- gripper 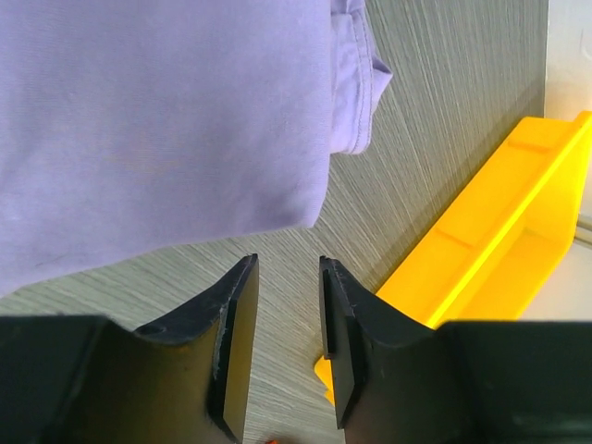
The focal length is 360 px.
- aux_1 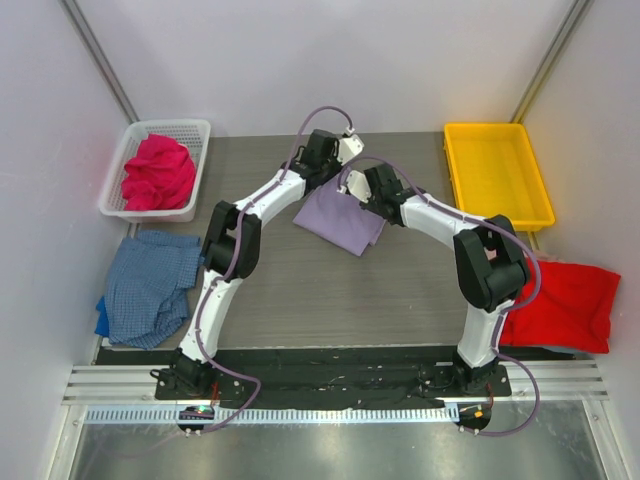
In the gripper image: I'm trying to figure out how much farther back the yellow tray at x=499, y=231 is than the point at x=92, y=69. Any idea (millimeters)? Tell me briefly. Something like 189 mm.
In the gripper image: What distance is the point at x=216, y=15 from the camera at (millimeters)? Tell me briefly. Depth: 130 mm.
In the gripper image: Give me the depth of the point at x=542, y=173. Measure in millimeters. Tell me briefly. Somewhere near 322 mm.
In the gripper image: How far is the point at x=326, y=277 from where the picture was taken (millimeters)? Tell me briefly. The camera is 127 mm from the point at x=326, y=277.
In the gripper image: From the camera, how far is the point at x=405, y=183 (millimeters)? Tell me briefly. Its depth is about 301 mm.
